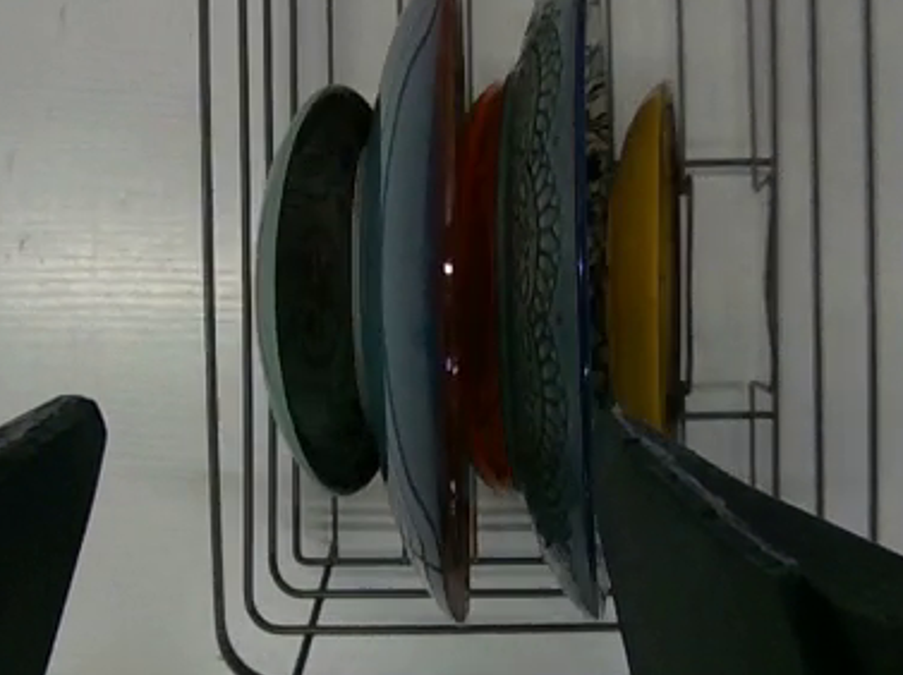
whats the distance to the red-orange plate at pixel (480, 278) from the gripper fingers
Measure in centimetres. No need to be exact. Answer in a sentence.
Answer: It measures 12 centimetres.
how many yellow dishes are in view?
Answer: just one
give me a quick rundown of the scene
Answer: Several colored dishes stand on edge, packed side by side in a dark wire rack on a pale surface. They include dark green, blue-grey, red, patterned and yellow ones. Two black gripper fingers reach in from the lower left and lower right.
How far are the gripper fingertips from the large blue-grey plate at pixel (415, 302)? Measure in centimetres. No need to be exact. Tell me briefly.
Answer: My estimate: 9 centimetres.
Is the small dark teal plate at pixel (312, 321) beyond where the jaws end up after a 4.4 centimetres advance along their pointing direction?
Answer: yep
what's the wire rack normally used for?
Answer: holding and drying dishes
